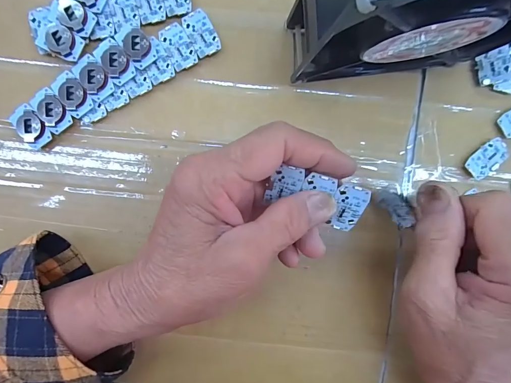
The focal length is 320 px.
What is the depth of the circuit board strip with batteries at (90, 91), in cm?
21.7
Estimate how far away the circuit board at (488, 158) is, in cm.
22.6
